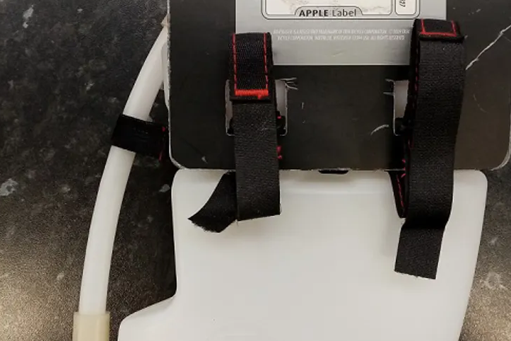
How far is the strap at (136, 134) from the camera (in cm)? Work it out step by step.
Endpoints: (113, 130), (167, 144)
Real size ≈ 2.6 cm
Size in the image = sqrt((167 - 113)^2 + (144 - 130)^2) = 56 px
Focal length ≈ 570 px
Distance from the camera = focal length * real size / size in the image = 570 * 2.6 / 56 = 26.5 cm
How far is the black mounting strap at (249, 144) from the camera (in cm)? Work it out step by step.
Endpoints: (235, 34), (235, 221)
Real size ≈ 7.7 cm
Size in the image = 221 - 34 = 187 px
Distance from the camera = focal length * real size / size in the image = 570 * 7.7 / 187 = 23.5 cm
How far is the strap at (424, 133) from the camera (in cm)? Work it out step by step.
Endpoints: (438, 20), (412, 275)
Real size ≈ 10.2 cm
Size in the image = sqrt((438 - 412)^2 + (275 - 20)^2) = 256 px
Distance from the camera = focal length * real size / size in the image = 570 * 10.2 / 256 = 22.7 cm
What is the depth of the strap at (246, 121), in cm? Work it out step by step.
Endpoints: (264, 32), (218, 233)
Real size ≈ 8.4 cm
Size in the image = sqrt((264 - 218)^2 + (233 - 32)^2) = 206 px
Distance from the camera = focal length * real size / size in the image = 570 * 8.4 / 206 = 23.2 cm
